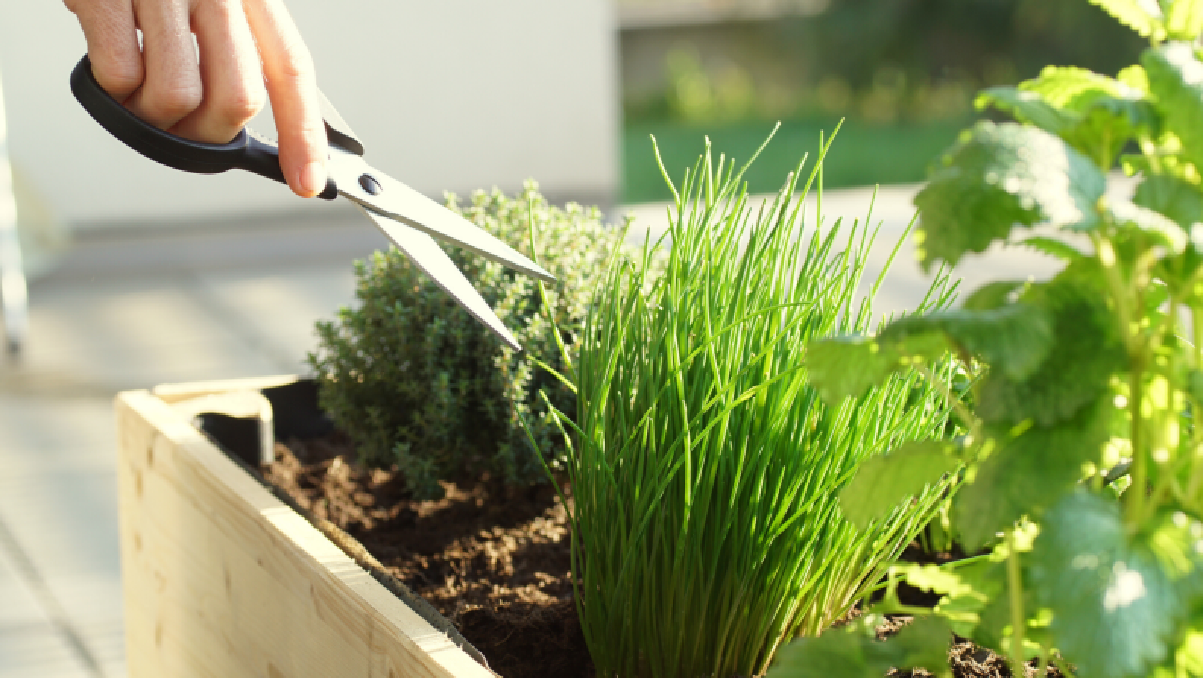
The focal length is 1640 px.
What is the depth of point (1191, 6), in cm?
46.7
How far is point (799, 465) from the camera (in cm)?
58.4
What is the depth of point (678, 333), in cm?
58.7
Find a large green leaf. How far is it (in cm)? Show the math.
Location: (931, 341)
Endpoints: (807, 365), (1050, 326)
Size in the image = √((1050 - 807)² + (365 - 326)²) = 246 px
True size ≈ 6.6 cm
Depth = focal length × true size / size in the image = 1640 × 6.6 / 246 = 44.0 cm
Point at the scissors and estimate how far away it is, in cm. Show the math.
Location: (345, 183)
Endpoints: (72, 82), (555, 278)
Size in the image = √((555 - 72)² + (278 - 82)²) = 521 px
True size ≈ 20.0 cm
Depth = focal length × true size / size in the image = 1640 × 20.0 / 521 = 63.0 cm
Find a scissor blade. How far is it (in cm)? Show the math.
Location: (423, 213)
Endpoints: (331, 164), (553, 280)
Size in the image = √((553 - 331)² + (280 - 164)²) = 250 px
True size ≈ 9.8 cm
Depth = focal length × true size / size in the image = 1640 × 9.8 / 250 = 64.3 cm
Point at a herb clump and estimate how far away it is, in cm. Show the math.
Location: (451, 359)
Endpoints: (360, 459), (588, 210)
Size in the image = √((588 - 360)² + (459 - 210)²) = 338 px
True size ≈ 16.4 cm
Depth = focal length × true size / size in the image = 1640 × 16.4 / 338 = 79.6 cm
